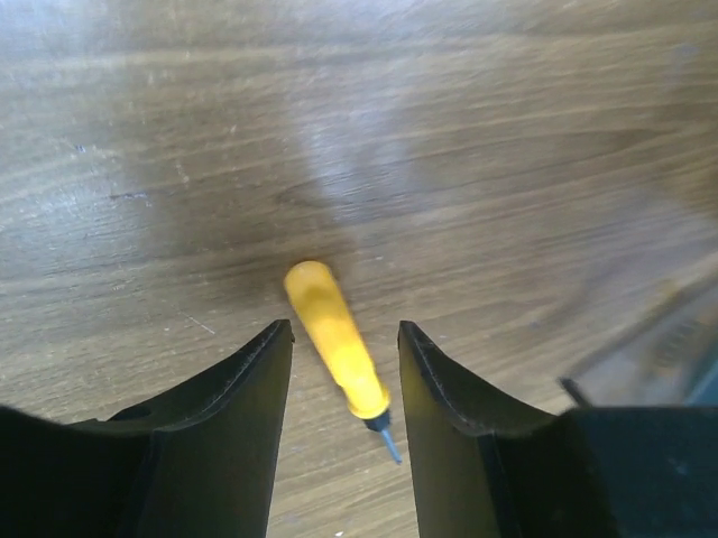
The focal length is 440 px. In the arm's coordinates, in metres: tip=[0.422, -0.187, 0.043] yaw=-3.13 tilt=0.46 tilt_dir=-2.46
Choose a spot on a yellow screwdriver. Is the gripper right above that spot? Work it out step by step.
Yellow screwdriver: at (334, 350)
Spot straight below the gripper: (336, 316)
Error right in the image ~ -0.001 m
Error up in the image ~ -0.016 m
Image right, in the arm's axes = (cos(yaw), sin(yaw)) = (cos(-3.13), sin(-3.13)) = (-1.000, -0.012)
Image up, in the arm's axes = (-sin(yaw), cos(yaw)) = (0.012, -1.000)
Move = error right * image right + error up * image up = -0.001 * (-1.000, -0.012) + (-0.016) * (0.012, -1.000) = (0.001, 0.016) m
Target = tip + move = (0.422, -0.187) + (0.001, 0.016) = (0.423, -0.171) m
Distance to move = sqrt(0.001**2 + 0.016**2) = 0.016 m
Lined up (within 0.02 m)? 0.016 < 0.02, so yes
